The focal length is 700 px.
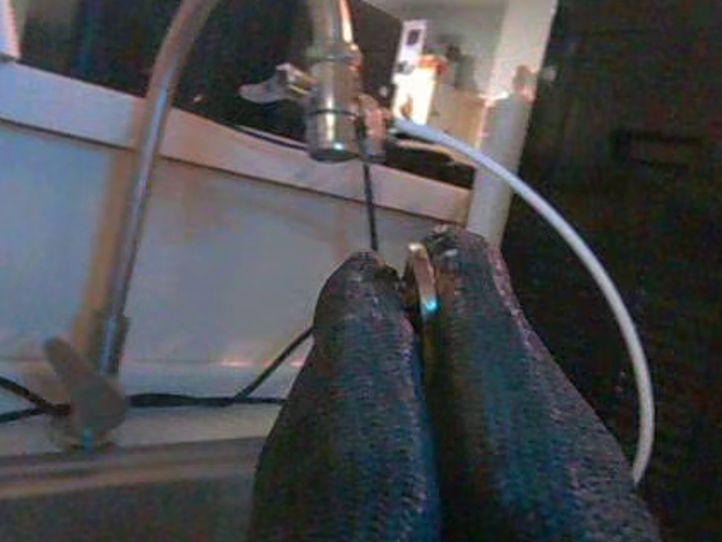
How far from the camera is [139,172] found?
43.5 centimetres

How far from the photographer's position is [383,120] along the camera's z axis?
0.341 meters

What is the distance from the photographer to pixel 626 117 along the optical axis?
508 millimetres

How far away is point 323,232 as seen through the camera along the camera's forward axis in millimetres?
600

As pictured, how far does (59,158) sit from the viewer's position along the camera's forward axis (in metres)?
0.446

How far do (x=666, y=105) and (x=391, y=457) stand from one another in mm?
494

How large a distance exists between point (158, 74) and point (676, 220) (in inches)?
14.03

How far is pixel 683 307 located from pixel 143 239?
14.78 inches

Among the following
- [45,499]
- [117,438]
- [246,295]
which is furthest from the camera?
[246,295]

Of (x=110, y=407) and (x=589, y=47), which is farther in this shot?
(x=589, y=47)

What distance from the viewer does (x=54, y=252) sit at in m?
0.459

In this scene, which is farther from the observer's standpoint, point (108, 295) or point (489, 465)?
point (108, 295)

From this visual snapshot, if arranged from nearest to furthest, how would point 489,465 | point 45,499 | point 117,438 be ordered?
1. point 489,465
2. point 45,499
3. point 117,438

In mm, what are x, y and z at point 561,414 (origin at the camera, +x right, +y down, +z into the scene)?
(18, 13, 64)

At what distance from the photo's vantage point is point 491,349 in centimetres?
7.1

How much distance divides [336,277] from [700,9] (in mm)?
487

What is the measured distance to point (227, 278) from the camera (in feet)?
1.797

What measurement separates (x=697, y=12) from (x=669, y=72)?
0.143ft

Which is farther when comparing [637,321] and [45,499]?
[637,321]

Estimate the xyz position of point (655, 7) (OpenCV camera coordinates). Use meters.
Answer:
(0.214, -0.191, 0.498)

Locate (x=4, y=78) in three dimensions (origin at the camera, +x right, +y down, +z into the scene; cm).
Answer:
(-21.1, -11.4, 39.9)

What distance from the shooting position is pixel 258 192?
0.543 m

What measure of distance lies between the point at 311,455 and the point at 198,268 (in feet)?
1.580
